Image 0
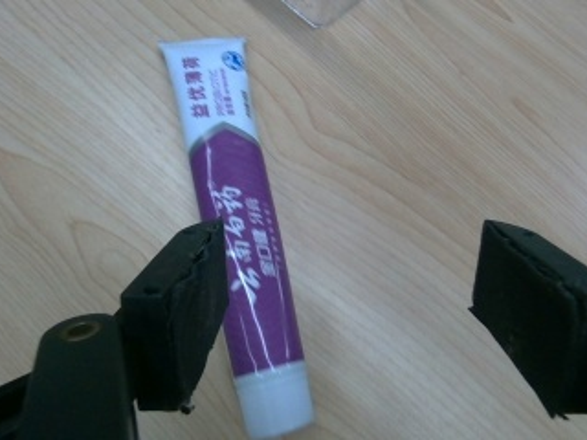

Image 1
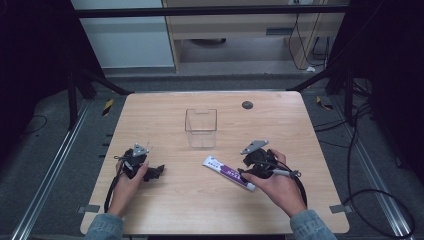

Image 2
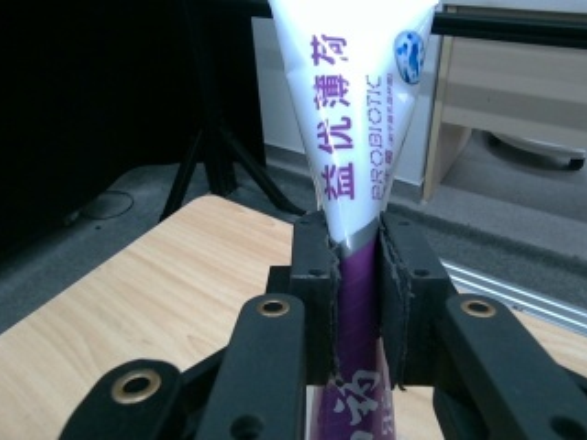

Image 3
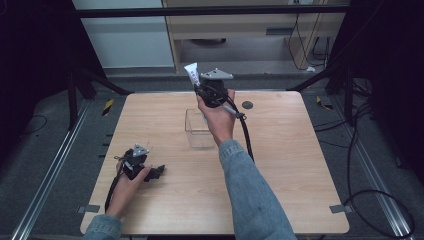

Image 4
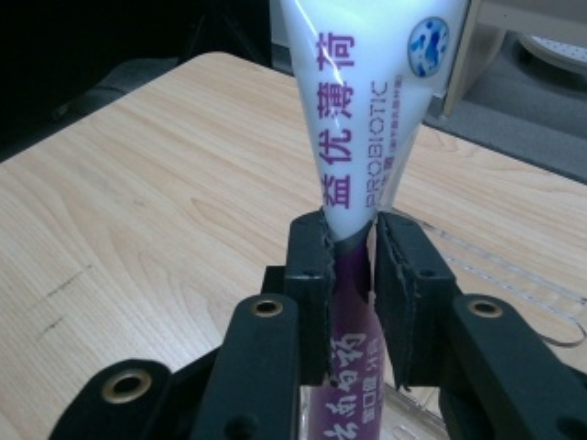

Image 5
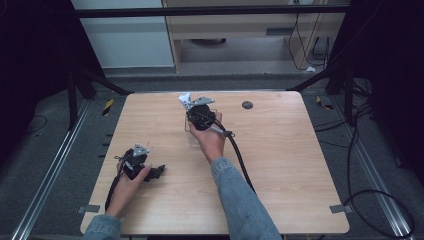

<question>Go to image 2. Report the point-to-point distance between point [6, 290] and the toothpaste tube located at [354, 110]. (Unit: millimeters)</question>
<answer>1604</answer>
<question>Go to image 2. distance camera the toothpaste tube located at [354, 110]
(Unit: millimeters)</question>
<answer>88</answer>
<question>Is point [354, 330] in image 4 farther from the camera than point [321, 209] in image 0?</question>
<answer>Nope.</answer>
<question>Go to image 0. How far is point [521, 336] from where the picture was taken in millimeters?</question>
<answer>78</answer>
